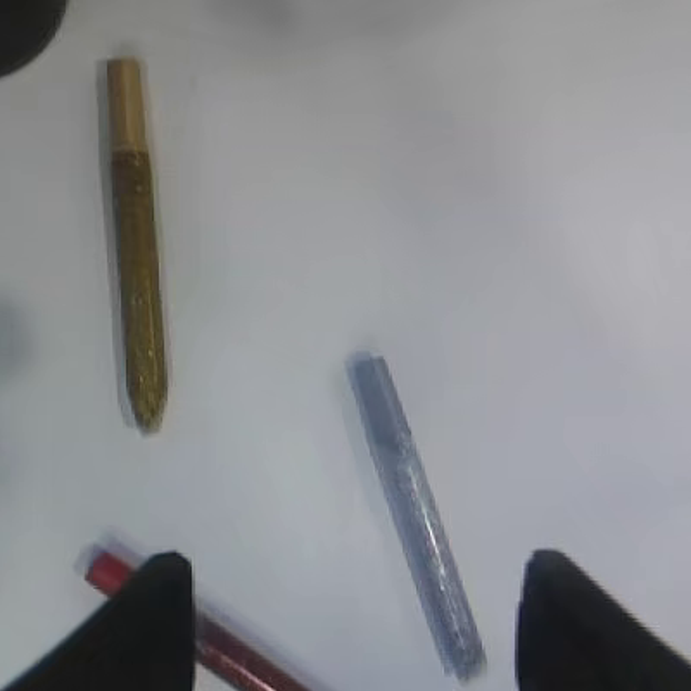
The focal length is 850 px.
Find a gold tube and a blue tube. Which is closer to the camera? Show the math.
Gold tube: pixel (135, 242), depth ≈ 30.0 cm
Blue tube: pixel (412, 512), depth ≈ 33.3 cm
Comparison: 30.0 < 33.3
Closer: gold tube
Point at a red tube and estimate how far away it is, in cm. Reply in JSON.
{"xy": [234, 660], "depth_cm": 30.8}
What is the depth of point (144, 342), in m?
0.302
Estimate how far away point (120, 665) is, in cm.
8.7
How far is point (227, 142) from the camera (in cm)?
32.2
